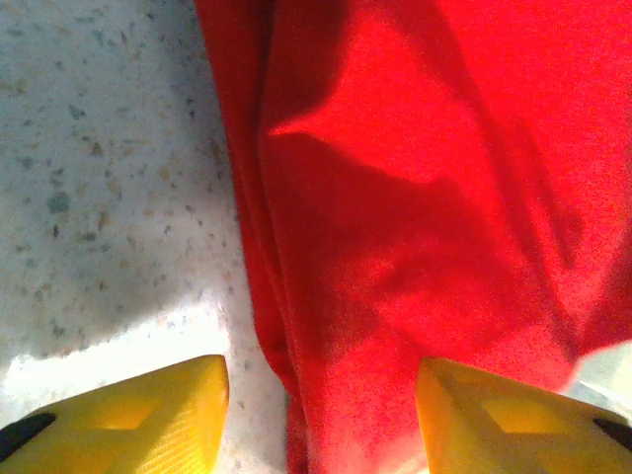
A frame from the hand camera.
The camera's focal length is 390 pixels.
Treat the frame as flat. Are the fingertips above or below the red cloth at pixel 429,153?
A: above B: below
B
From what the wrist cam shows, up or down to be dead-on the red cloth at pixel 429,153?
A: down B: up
B
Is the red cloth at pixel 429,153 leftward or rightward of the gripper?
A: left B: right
B
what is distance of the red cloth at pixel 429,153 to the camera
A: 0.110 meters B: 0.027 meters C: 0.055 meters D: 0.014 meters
A
